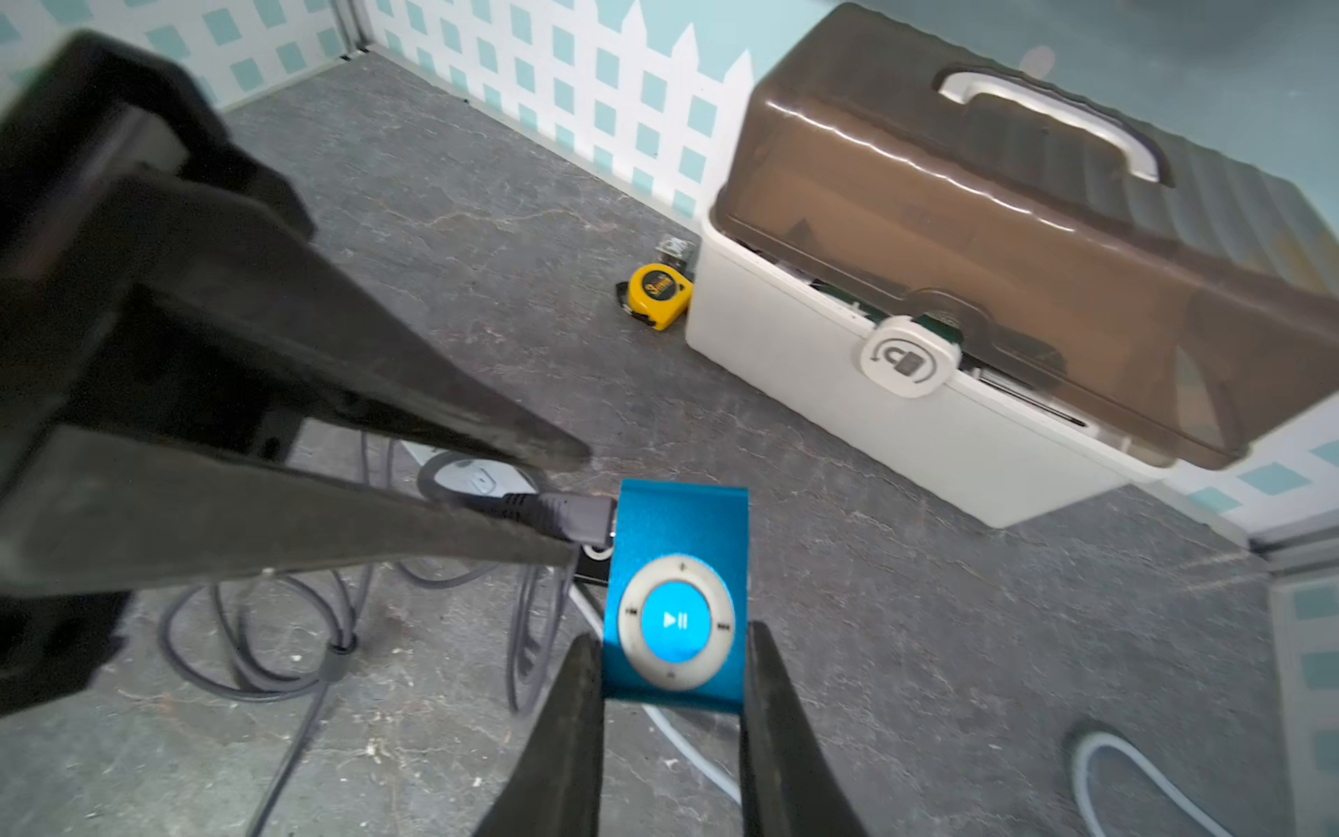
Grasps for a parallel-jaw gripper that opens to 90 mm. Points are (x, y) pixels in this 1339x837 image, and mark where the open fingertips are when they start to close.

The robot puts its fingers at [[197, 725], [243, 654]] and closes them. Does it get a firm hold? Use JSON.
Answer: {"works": true}

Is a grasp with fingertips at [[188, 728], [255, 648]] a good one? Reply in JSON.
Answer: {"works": true}

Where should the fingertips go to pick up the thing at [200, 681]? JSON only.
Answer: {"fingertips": [[195, 712], [232, 658]]}

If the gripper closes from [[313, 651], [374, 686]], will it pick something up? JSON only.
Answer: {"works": true}

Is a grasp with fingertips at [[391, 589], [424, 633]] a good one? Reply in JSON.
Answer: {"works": false, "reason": "misses"}

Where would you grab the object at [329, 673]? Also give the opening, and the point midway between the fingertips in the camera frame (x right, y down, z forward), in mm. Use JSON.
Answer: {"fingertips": [[275, 717], [405, 619]], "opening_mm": 76, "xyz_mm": [-190, 146, 282]}

